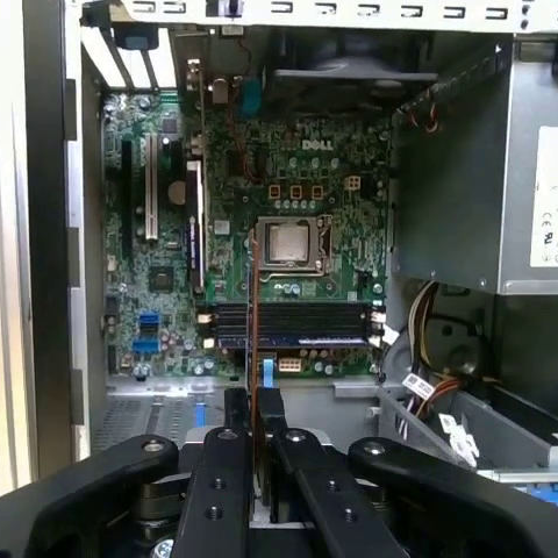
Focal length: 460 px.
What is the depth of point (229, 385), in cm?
42.1
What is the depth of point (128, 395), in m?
0.414
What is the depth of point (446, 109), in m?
0.317
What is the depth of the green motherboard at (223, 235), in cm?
39.9
